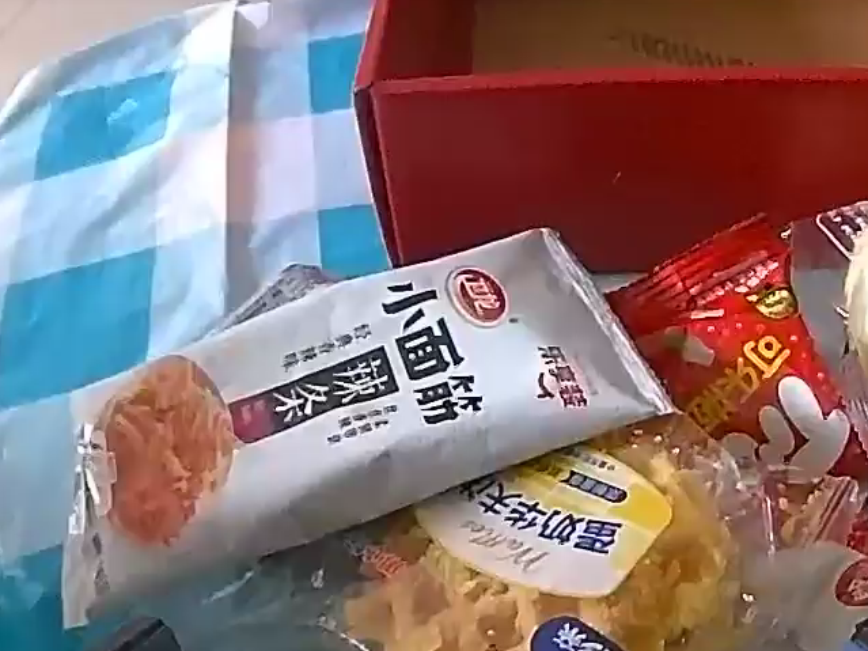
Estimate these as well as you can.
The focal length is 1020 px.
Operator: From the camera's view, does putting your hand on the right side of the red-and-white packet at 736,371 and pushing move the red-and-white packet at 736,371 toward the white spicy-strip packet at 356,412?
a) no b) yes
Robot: b) yes
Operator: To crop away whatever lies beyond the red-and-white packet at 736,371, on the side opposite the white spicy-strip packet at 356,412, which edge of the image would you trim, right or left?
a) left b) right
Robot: b) right
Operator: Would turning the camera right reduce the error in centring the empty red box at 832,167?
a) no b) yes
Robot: b) yes
